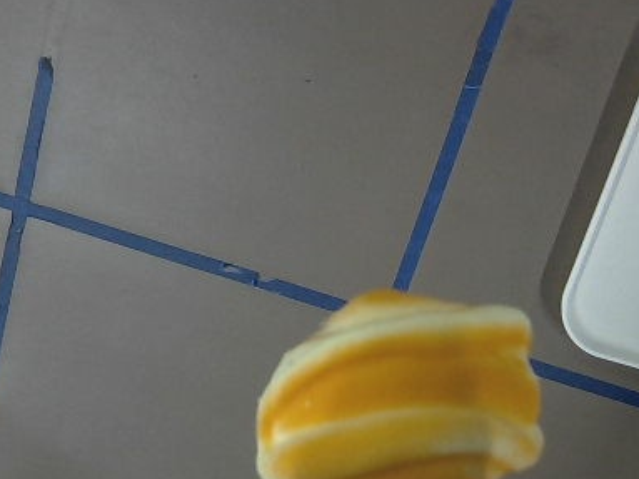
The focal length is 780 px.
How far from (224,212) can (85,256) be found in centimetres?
9.6

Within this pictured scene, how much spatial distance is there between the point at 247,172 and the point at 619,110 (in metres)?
0.223

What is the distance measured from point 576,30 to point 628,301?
0.546 feet

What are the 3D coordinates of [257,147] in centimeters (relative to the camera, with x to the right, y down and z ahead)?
(-3.7, -5.6, 47.3)

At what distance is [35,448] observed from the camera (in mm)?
539

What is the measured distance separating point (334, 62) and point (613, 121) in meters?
0.166

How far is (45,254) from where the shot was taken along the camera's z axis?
50.2 cm

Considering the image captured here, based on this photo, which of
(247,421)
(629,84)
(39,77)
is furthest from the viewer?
(247,421)

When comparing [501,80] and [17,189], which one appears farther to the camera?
[17,189]

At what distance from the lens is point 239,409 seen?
1.701 feet

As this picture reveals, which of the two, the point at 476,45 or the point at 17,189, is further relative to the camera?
the point at 17,189

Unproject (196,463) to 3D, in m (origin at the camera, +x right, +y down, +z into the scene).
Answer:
(-0.085, 0.154, 0.531)

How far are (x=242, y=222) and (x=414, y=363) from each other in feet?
1.156

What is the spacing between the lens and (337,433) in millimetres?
138

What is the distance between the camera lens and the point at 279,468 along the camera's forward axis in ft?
0.470

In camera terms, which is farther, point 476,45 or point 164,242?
point 164,242

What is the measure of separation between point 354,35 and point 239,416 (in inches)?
10.11

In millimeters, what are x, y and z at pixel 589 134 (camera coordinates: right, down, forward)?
(159, -62, 454)

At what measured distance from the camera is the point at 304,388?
146mm

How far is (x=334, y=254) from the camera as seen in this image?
1.593 ft

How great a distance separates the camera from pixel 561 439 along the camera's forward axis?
19.83 inches

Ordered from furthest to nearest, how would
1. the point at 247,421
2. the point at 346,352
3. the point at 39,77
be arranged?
the point at 247,421
the point at 39,77
the point at 346,352

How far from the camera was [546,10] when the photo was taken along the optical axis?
439 millimetres
